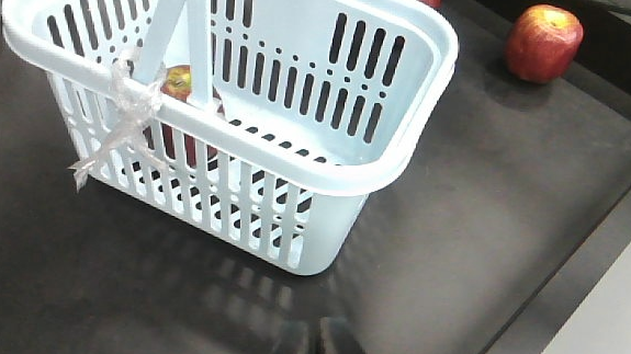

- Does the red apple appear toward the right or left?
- right
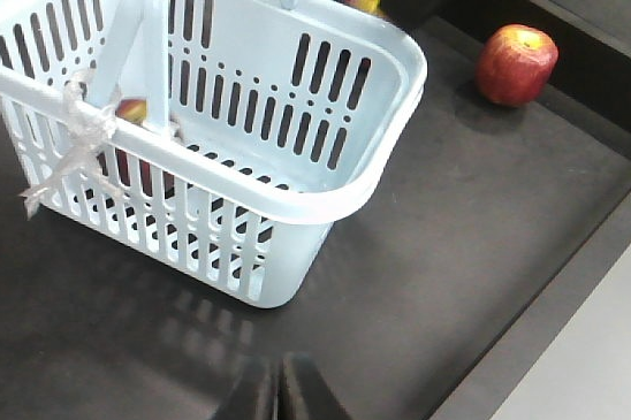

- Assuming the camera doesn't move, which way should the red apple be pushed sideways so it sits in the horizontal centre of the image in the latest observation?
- left
